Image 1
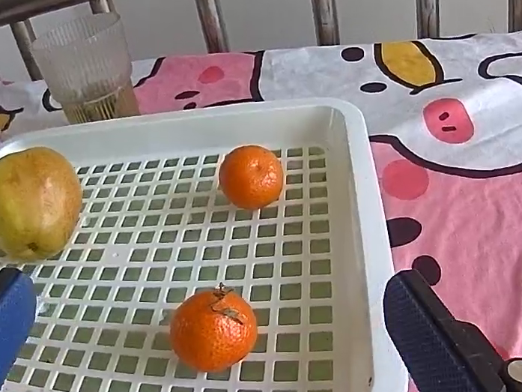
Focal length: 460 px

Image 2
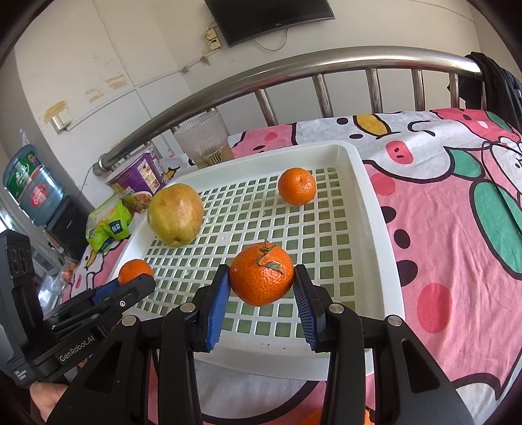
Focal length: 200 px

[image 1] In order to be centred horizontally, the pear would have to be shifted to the right.
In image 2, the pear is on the left.
